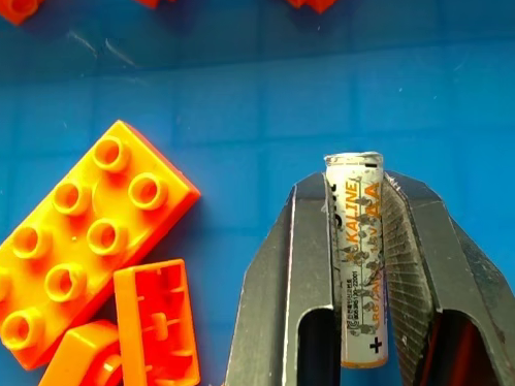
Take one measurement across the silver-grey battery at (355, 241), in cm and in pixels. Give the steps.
Actual size ~ 5.0 cm
Edge pixels: (354, 153), (358, 368)
Apparent size = sqrt((358 - 354)**2 + (368 - 153)**2) = 215 px
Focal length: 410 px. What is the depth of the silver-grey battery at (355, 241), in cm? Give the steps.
Depth = focal length * actual size / apparent size = 410 * 5.0 / 215 = 9.5 cm
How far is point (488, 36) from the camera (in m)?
0.127
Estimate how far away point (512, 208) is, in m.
0.114
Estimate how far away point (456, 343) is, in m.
0.060
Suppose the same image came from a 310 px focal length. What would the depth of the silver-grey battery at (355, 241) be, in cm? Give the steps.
Depth = focal length * actual size / apparent size = 310 * 5.0 / 215 = 7.2 cm
